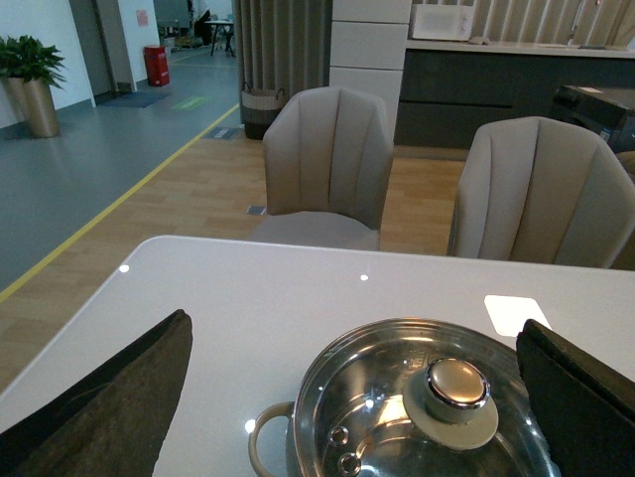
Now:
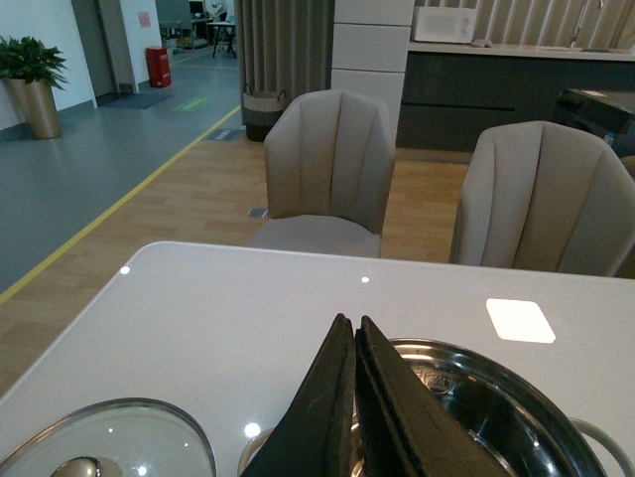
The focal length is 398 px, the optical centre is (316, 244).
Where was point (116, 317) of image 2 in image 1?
[119, 308]
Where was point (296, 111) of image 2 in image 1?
[294, 108]
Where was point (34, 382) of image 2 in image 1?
[40, 370]
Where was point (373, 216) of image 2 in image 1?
[371, 212]
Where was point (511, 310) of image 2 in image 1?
[507, 300]
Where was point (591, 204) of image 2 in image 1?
[587, 198]
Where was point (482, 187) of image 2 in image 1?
[479, 181]
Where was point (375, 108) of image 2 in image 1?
[373, 105]
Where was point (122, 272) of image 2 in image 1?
[121, 269]
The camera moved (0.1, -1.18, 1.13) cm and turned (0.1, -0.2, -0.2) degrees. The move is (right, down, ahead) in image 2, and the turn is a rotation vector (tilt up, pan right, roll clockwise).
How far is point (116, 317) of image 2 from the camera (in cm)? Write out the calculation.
In image 1: (119, 308)
Lens distortion: small
With the camera's turn undone = (119, 308) rotated by (-0.1, 0.2, 0.2) degrees = (120, 308)
Disparity in y = 308 - 317 = -9 px, too small to triangulate
Depth: about 62.6 cm
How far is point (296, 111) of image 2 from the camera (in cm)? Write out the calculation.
In image 1: (294, 108)
Lens distortion: small
With the camera's turn undone = (294, 108) rotated by (-0.1, 0.2, 0.2) degrees = (296, 109)
Disparity in y = 109 - 111 = -2 px, too small to triangulate
Depth: about 142.8 cm
